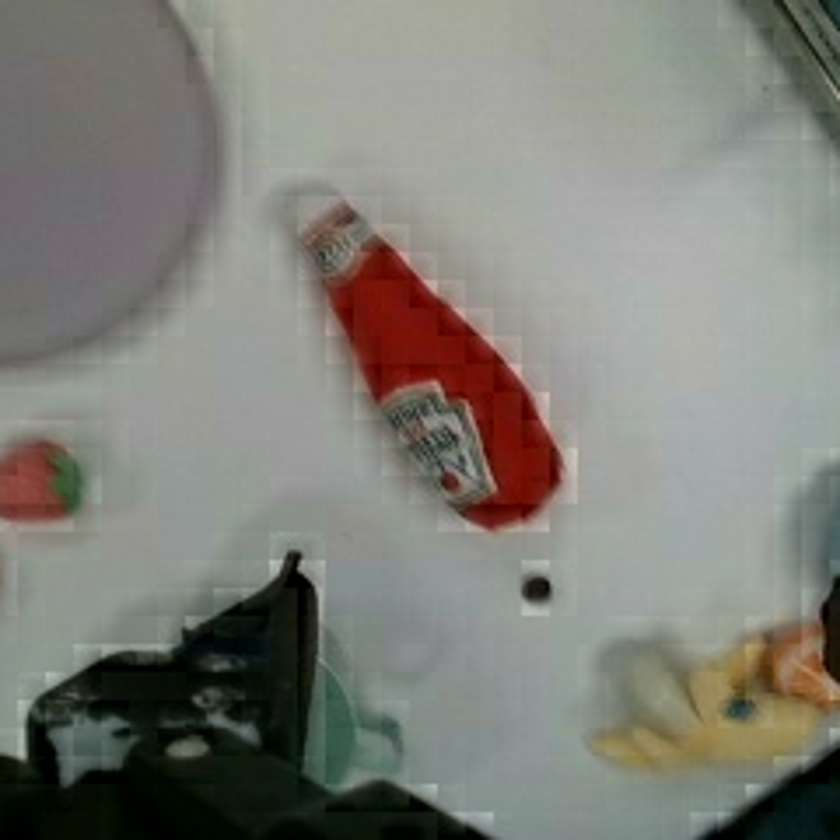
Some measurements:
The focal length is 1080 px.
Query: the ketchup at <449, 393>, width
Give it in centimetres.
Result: I'd put it at 5 centimetres.
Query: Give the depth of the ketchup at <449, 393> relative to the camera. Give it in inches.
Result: That's 20 inches.
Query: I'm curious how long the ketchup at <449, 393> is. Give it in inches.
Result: Looks like 7 inches.
